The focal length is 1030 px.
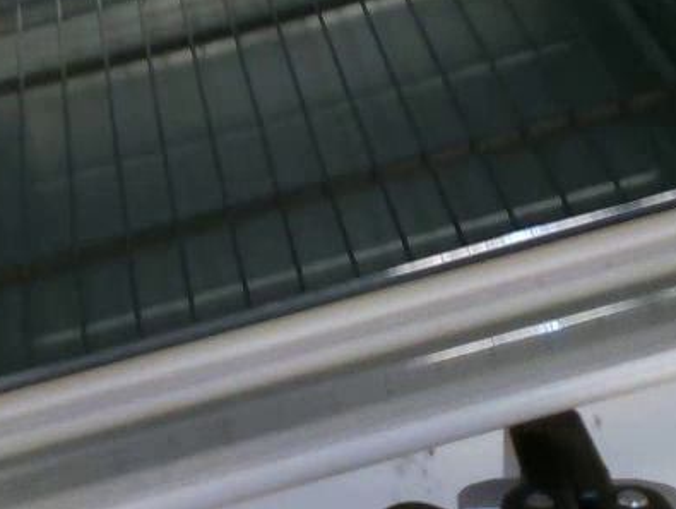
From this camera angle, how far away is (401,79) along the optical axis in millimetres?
529

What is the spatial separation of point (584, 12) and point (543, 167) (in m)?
0.107

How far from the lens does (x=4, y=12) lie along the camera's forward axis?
0.605m

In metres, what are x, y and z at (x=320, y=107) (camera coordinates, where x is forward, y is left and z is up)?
(0.527, 0.009, 0.075)

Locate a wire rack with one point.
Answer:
(324, 170)

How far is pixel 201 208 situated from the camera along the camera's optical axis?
492mm

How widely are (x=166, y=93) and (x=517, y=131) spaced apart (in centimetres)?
18.6

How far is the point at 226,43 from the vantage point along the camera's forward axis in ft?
1.861

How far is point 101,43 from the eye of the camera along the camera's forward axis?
0.580 meters

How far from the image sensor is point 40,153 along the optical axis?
53.3 centimetres

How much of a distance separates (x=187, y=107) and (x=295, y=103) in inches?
2.22

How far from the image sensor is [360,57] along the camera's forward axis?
54.6 centimetres

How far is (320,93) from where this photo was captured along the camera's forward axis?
0.533m

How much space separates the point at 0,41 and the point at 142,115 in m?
0.110

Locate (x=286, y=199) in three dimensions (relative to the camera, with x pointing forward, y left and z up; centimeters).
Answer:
(48.7, 2.4, 2.6)
